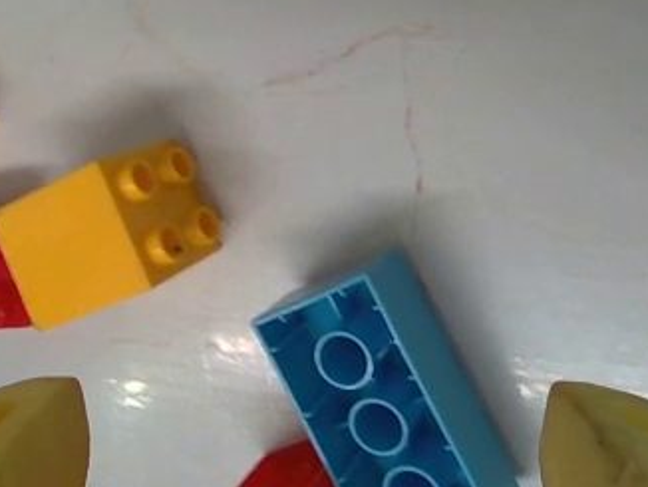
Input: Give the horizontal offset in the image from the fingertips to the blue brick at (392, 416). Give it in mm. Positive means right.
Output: 17
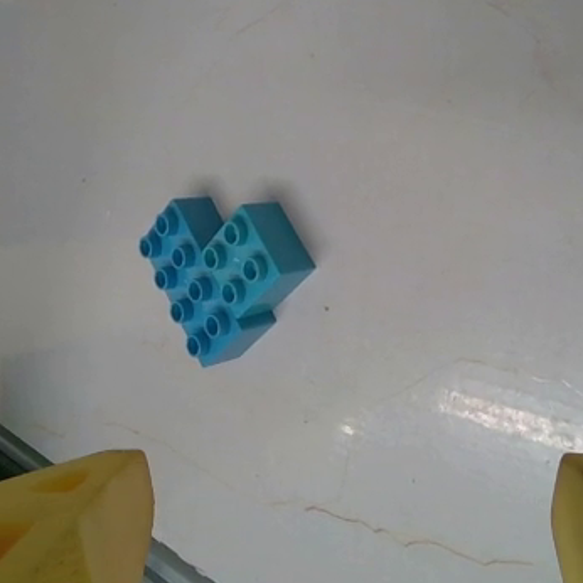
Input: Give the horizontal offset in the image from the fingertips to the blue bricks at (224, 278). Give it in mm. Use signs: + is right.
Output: -48
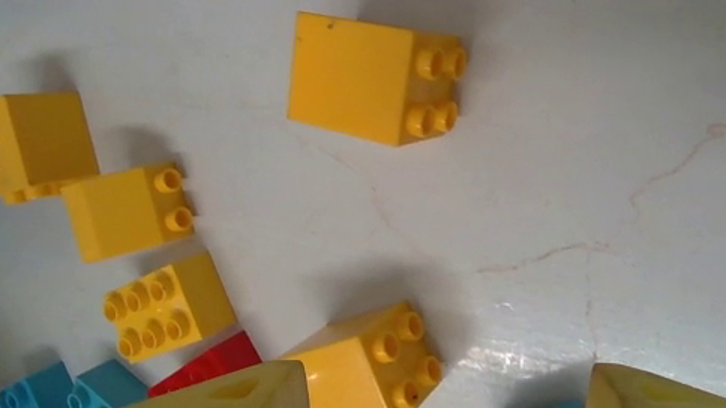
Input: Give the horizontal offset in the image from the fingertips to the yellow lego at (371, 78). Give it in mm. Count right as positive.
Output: -21
